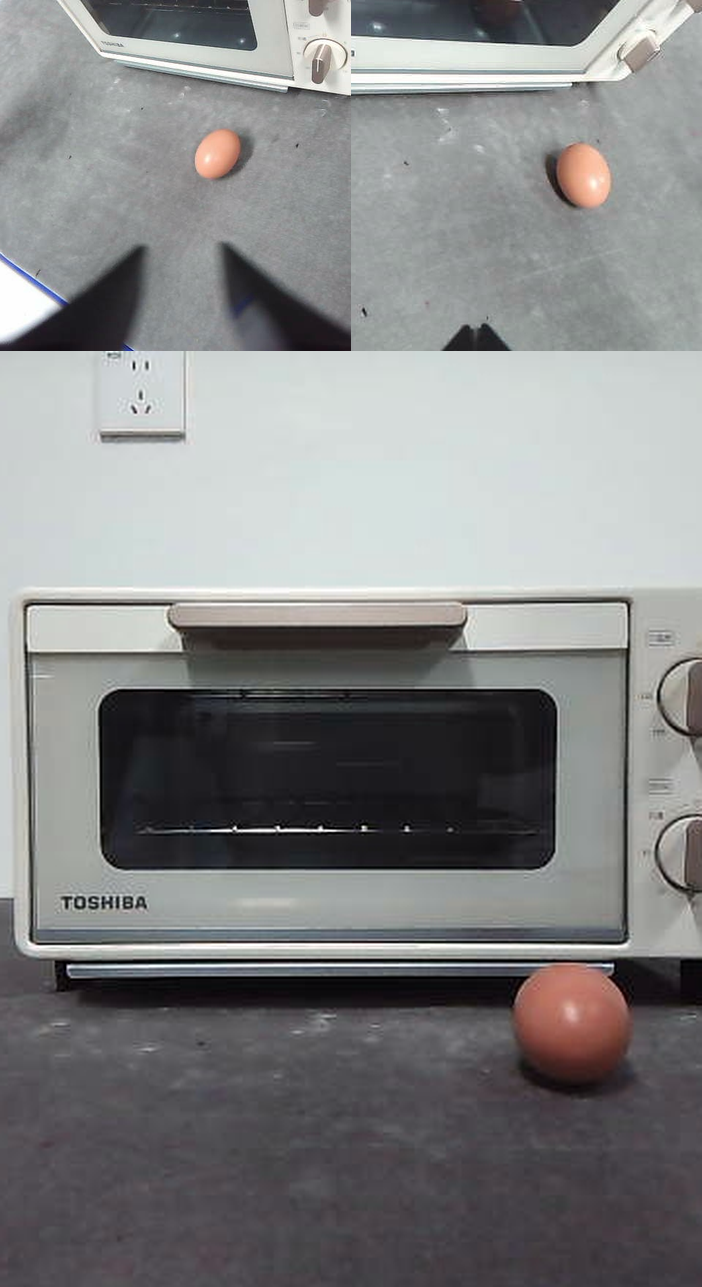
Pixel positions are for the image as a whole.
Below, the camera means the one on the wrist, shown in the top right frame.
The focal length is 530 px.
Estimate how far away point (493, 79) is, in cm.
44.9
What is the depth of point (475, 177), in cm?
42.9
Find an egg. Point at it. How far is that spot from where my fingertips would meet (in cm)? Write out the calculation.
Where the fingertips would meet: pixel (481, 339), depth ≈ 12.3 cm
Egg: pixel (584, 175), depth ≈ 45.1 cm
Forward = object depth - fingertip depth = 45.1 - 12.3 = 32.8 cm
Right of the fingertips ≈ 9.0 cm
Down from the fingertips ≈ -6.1 cm
Distance = √(forward² + right² + down²) = √(32.8² + 9.0² + (-6.1)²) = 34.6 cm
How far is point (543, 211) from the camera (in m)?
0.446
